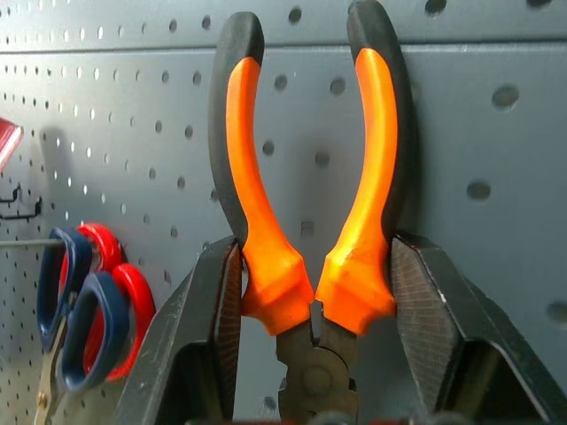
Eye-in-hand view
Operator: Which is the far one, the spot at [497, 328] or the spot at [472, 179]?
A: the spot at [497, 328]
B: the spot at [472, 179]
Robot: B
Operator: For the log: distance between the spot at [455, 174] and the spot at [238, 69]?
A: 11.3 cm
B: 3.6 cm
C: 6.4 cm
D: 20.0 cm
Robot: C
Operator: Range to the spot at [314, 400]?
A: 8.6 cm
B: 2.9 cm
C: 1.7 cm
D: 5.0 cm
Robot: A
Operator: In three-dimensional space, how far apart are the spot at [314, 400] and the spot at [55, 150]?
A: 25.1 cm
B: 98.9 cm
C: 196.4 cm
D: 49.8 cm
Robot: A
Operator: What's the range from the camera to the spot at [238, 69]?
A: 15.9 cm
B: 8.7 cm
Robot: B
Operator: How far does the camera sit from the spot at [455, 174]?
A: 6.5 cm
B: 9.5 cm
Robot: B
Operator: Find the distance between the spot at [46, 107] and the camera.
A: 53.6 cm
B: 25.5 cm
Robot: B
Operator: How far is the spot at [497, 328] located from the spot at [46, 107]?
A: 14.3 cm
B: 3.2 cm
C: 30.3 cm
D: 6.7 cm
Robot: C
